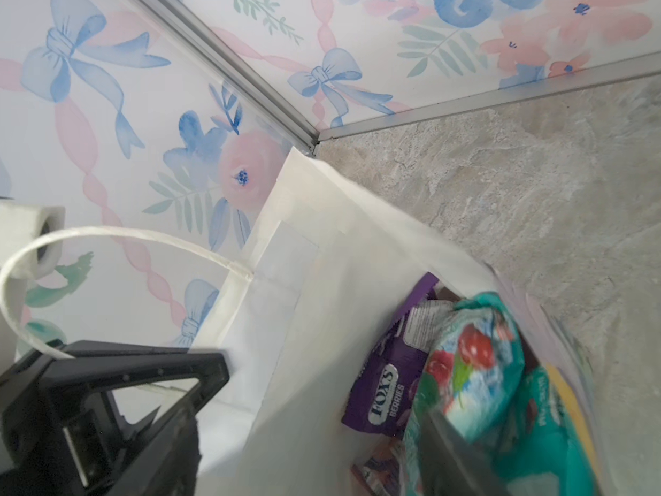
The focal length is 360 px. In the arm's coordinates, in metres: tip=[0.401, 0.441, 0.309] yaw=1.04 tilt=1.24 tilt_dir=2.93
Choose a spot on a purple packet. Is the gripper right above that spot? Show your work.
Purple packet: pixel (384, 386)
Where the gripper would land: (566, 484)
Gap right in the picture ≈ -0.078 m
Gap up in the picture ≈ 0.058 m
Picture right, in the arm's axes = (cos(yaw), sin(yaw)) = (cos(1.04), sin(1.04)) = (0.506, 0.862)
Picture up, in the arm's axes = (-sin(yaw), cos(yaw)) = (-0.862, 0.506)
Move = gap right × picture right + gap up × picture up = -0.078 × (0.506, 0.862) + 0.058 × (-0.862, 0.506) = (-0.089, -0.038) m
Target = tip + move = (0.401, 0.441) + (-0.089, -0.038) = (0.312, 0.403) m
Distance to move = √((-0.089)² + (-0.038)²) = 0.097 m
Lined up (within 0.02 m)? 0.097 ≥ 0.02, so no
